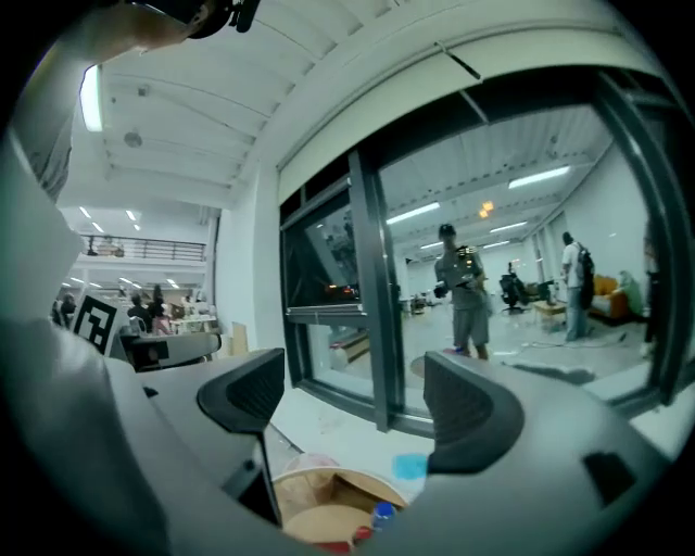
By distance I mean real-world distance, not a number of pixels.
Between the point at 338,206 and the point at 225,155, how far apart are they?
5.706ft

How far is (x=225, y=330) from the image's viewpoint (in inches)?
80.96

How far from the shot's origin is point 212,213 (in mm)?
4952

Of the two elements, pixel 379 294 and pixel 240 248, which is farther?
pixel 240 248

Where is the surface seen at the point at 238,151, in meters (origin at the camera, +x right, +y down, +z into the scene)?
(-1.328, -1.432, 1.398)

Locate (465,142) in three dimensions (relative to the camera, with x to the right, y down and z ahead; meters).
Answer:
(1.454, -1.713, 1.522)

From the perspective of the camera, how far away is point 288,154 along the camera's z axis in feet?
4.346

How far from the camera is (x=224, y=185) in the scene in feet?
6.197

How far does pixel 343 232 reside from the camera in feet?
3.296

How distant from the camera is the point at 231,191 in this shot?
195.2 cm

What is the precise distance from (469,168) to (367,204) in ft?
8.330

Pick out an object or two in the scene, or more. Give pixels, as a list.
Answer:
- bottle (382, 513)

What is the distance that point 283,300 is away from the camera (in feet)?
4.447

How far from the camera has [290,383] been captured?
1253 millimetres

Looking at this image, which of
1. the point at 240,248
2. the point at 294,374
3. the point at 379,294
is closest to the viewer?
the point at 379,294

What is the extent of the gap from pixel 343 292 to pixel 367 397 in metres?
0.782

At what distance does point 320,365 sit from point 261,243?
129.4cm

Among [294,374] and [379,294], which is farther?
[294,374]
